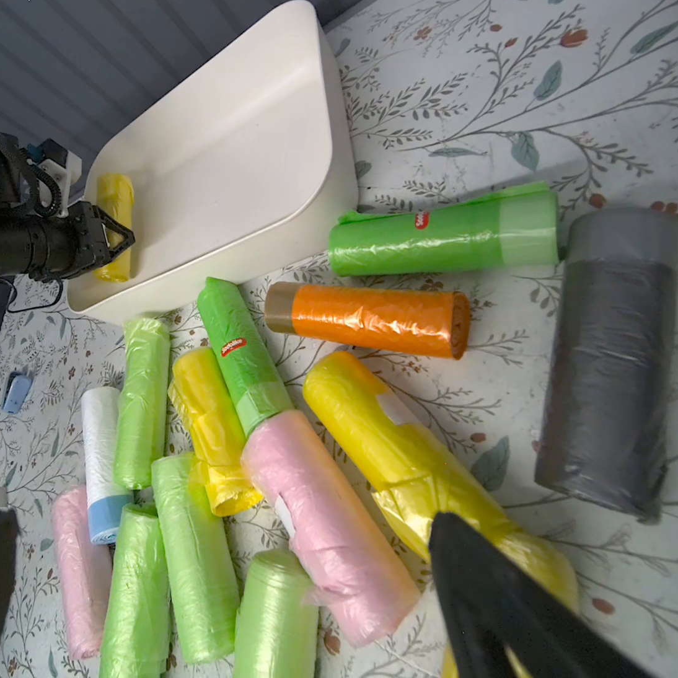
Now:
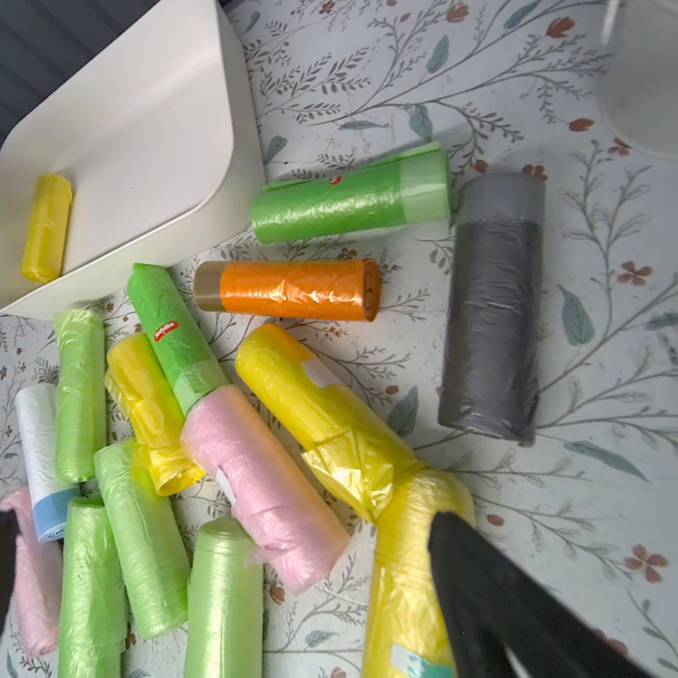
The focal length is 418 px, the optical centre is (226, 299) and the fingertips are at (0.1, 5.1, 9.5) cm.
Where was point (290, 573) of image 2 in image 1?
[352, 623]
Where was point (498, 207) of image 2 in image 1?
[620, 245]
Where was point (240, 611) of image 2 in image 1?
[290, 654]
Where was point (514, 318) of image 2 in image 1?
[638, 372]
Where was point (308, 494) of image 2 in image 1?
[375, 538]
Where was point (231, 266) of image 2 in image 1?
[305, 288]
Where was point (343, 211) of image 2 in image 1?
[429, 248]
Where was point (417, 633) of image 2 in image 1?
out of view
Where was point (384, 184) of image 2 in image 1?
[480, 225]
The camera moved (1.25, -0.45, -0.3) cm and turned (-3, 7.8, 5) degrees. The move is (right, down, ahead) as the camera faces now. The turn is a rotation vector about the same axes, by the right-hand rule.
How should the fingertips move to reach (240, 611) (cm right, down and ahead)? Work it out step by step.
Same point in image 1: (290, 654)
Lens distortion: small
Without the rotation = (290, 654) rotated by (3, -7.8, -5) degrees = (259, 609)
Disparity in x = 259 - 240 = 19 px
Pixels from centre = 259 - 226 = 33 px
Depth = (focal length × move right - pixels from centre × move ahead) / disparity = (418 × 1.25 - 33 × (-0.3)) / 19 = (522.5 - (-9.9)) / 19 = 532.4 / 19 = 28.0 cm
Right of the camera ≈ 1.0 cm
Down from the camera ≈ 19.6 cm
Offset = (right, down, depth) - fingertips = (1.0, 19.6, 28.0) - (0.1, 5.1, 9.5) = (0.9, 14.5, 18.5) cm
Between the fingers? no
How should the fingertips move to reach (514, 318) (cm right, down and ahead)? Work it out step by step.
Same point in image 1: (638, 372)
Lens distortion: small
Without the rotation = (638, 372) rotated by (3, -7.8, -5) degrees = (540, 313)
Disparity in x = 540 - 514 = 26 px
Pixels from centre = 540 - 226 = 314 px
Depth = (focal length × move right - pixels from centre × move ahead) / disparity = (418 × 1.25 - 314 × (-0.3)) / 26 = (522.5 - (-94.2)) / 26 = 616.7 / 26 = 23.7 cm
Right of the camera = (x - centre x) × depth / focal length = (514 - 226) × 23.7 / 418 = 16.3 cm
Down from the camera = (y - centre y) × depth / focal length = (318 - 299) × 23.7 / 418 = 1.1 cm
Offset = (right, down, depth) - fingertips = (16.3, 1.1, 23.7) - (0.1, 5.1, 9.5) = (16.2, -4.0, 14.2) cm
Between the fingers? no
